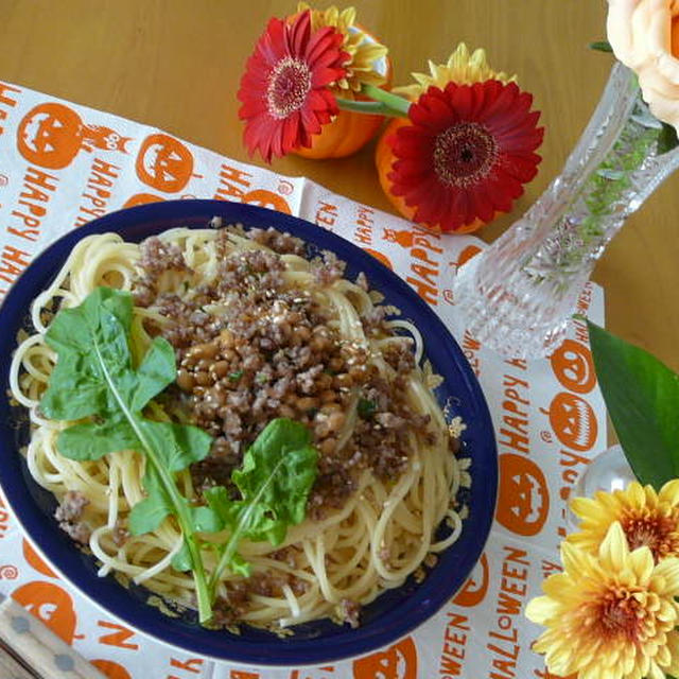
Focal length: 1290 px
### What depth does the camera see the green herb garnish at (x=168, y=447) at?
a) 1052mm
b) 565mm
b

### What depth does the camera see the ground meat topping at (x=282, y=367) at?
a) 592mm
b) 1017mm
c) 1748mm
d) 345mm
a

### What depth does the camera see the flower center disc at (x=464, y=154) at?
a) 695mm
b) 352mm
a

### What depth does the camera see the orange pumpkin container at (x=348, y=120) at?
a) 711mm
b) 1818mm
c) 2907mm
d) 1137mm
a

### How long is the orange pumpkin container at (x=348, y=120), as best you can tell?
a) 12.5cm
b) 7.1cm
b

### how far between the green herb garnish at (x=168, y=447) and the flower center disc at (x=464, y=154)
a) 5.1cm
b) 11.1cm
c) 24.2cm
c

